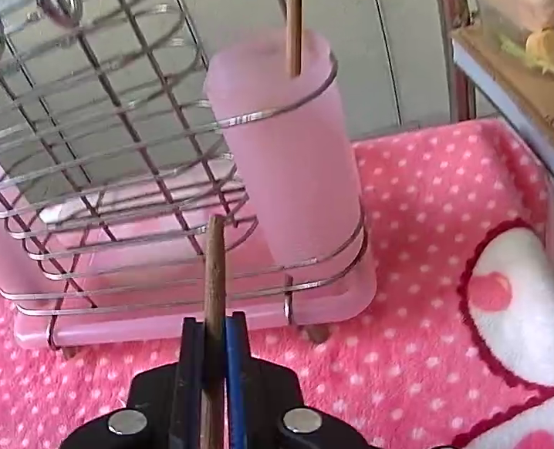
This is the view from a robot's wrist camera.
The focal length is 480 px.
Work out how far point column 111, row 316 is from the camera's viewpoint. Around 302 mm.
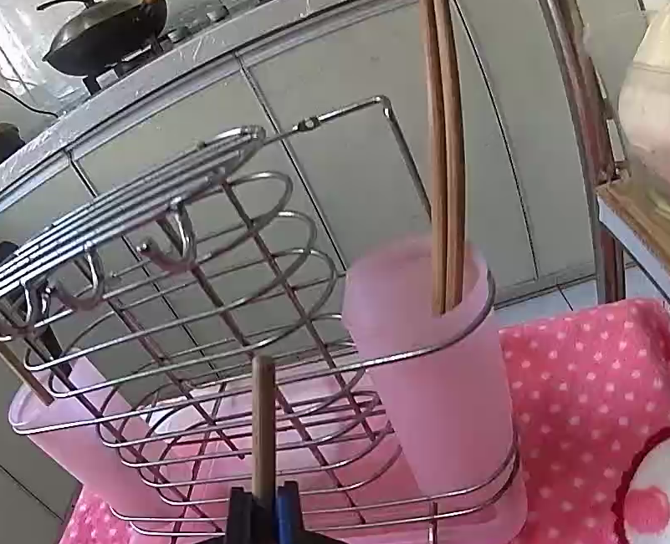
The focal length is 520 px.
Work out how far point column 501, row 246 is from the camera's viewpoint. Around 1061 mm.
